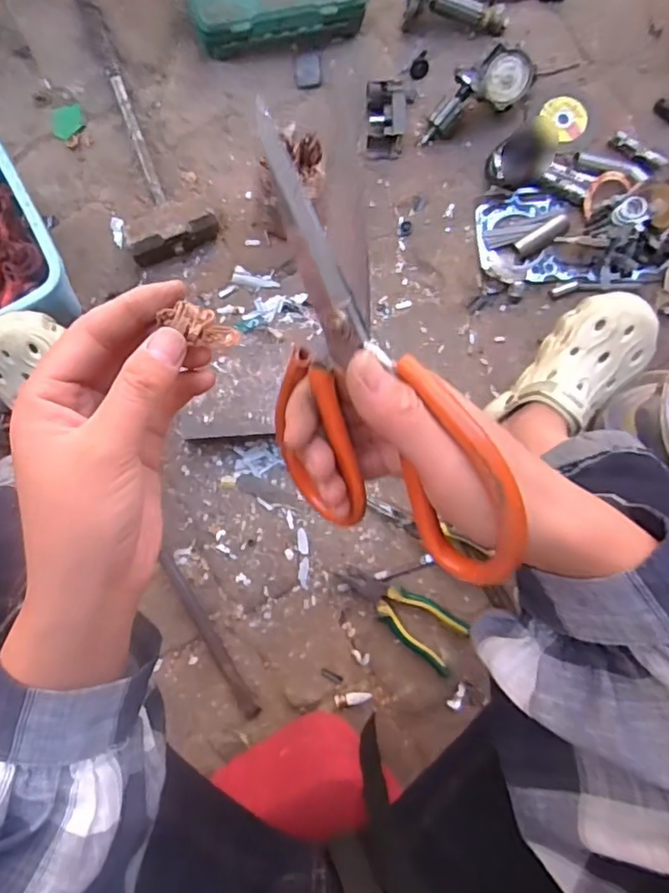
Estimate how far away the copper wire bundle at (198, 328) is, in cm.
24.6
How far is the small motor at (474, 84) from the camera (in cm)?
76.8
